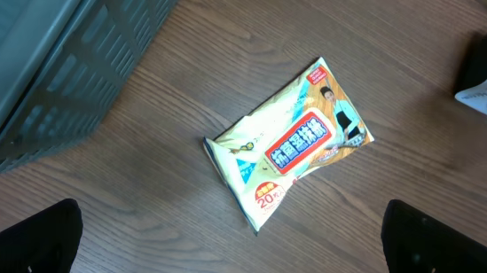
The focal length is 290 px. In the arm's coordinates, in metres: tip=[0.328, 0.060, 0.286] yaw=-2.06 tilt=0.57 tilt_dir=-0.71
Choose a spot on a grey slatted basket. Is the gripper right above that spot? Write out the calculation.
Grey slatted basket: pixel (40, 60)
Going straight down, the gripper lands at: (194, 161)
Offset right in the image ≈ -0.082 m
Offset up in the image ≈ 0.062 m
Image right, in the arm's axes = (cos(yaw), sin(yaw)) = (cos(-2.06), sin(-2.06)) = (-0.470, -0.883)
Image up, in the arm's axes = (-sin(yaw), cos(yaw)) = (0.883, -0.470)
Move = offset right × image right + offset up × image up = -0.082 × (-0.470, -0.883) + 0.062 × (0.883, -0.470) = (0.093, 0.043) m
Target = tip + move = (0.328, 0.060) + (0.093, 0.043) = (0.421, 0.103) m
Length of the move = √(0.093² + 0.043²) = 0.102 m
Lined up (within 0.02 m)? 0.102 ≥ 0.02, so no
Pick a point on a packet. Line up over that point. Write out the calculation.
Packet: pixel (303, 130)
Going straight down, the gripper lands at: (194, 161)
Offset right in the image ≈ 0.136 m
Offset up in the image ≈ 0.043 m
Image right, in the arm's axes = (cos(yaw), sin(yaw)) = (cos(-2.06), sin(-2.06)) = (-0.470, -0.883)
Image up, in the arm's axes = (-sin(yaw), cos(yaw)) = (0.883, -0.470)
Move = offset right × image right + offset up × image up = 0.136 × (-0.470, -0.883) + 0.043 × (0.883, -0.470) = (-0.026, -0.140) m
Target = tip + move = (0.328, 0.060) + (-0.026, -0.140) = (0.302, -0.080) m
Length of the move = √((-0.026)² + (-0.140)²) = 0.142 m
Lined up already (within 0.02 m)? 0.142 ≥ 0.02, so no
